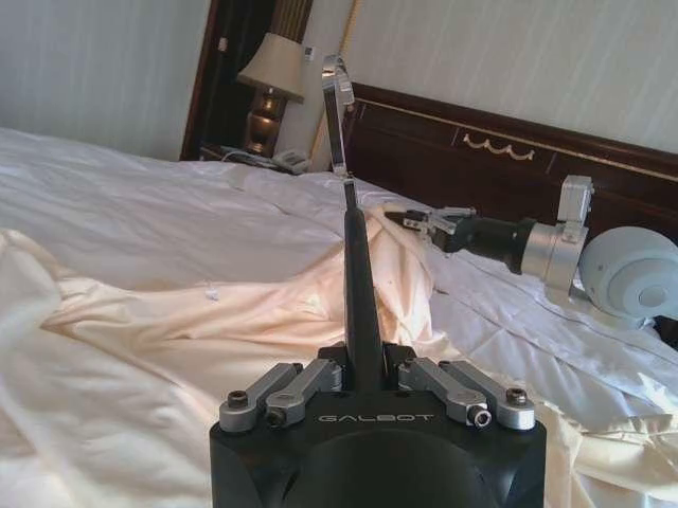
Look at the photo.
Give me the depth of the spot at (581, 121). ~70.8 in
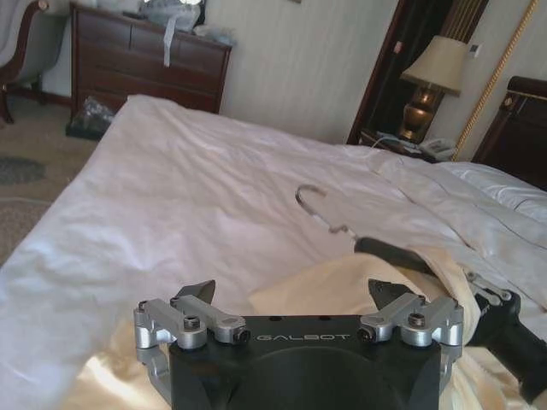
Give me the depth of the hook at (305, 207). ~35.4 in
